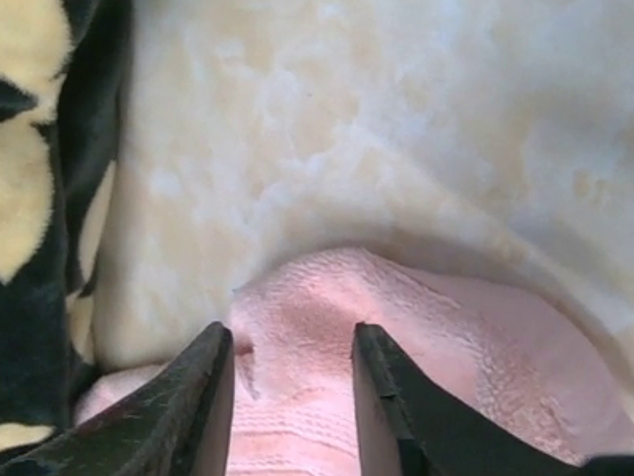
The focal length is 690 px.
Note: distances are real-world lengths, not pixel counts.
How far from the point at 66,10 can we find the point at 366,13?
8.5cm

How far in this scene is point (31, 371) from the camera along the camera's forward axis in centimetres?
32.4

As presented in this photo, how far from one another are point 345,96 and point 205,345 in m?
0.095

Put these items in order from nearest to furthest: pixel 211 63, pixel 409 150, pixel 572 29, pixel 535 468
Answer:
pixel 535 468, pixel 572 29, pixel 409 150, pixel 211 63

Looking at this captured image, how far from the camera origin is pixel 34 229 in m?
0.268

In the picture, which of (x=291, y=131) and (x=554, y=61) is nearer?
(x=554, y=61)

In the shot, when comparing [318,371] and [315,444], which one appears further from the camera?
[315,444]

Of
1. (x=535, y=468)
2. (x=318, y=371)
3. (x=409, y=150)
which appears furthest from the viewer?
(x=318, y=371)

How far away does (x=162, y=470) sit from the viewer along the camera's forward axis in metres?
0.096

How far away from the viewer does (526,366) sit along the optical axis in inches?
6.32

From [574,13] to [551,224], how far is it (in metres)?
0.049

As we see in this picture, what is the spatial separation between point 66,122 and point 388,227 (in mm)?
136

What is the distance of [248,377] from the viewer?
0.757 feet

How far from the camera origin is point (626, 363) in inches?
6.55

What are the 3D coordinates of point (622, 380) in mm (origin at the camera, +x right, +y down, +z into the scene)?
(75, 35, 169)

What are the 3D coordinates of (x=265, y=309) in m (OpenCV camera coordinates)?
(-0.016, 0.023, 0.220)

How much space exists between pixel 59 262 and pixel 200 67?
10.3cm

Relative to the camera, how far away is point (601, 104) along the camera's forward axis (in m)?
0.150

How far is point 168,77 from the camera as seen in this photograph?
26.5 centimetres

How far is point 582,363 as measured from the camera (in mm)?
163

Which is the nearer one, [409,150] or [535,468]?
[535,468]

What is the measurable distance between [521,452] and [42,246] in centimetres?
23.8

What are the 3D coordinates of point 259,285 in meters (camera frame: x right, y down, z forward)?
(-0.019, 0.015, 0.227)
